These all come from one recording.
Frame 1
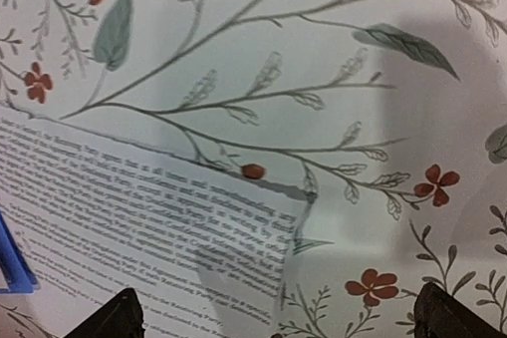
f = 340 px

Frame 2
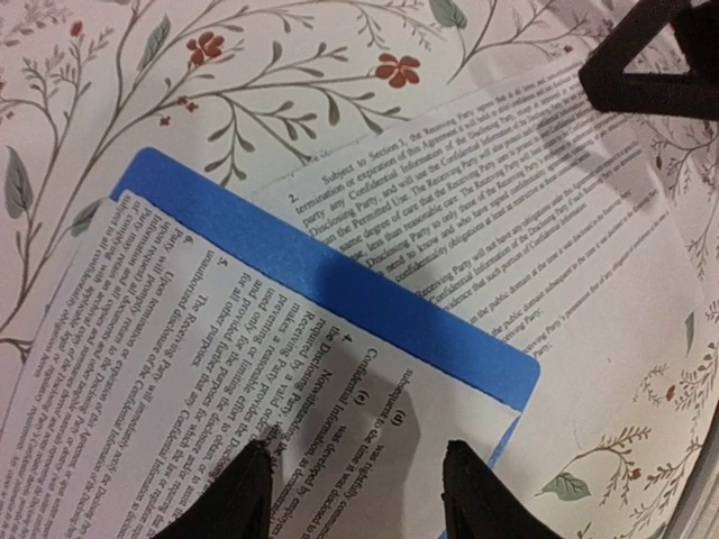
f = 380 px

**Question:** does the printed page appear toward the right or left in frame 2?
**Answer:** right

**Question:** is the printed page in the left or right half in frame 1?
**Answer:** left

